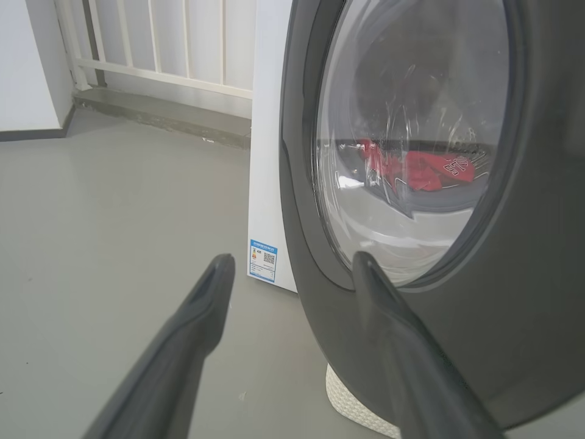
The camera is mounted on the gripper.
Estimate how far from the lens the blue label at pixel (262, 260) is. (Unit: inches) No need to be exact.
27 in

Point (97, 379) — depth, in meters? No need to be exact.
0.52 m

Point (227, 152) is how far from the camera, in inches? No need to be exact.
52 in

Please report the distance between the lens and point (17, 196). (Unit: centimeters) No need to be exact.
95 cm

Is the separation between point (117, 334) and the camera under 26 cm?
no

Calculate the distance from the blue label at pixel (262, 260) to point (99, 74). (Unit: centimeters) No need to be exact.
145 cm

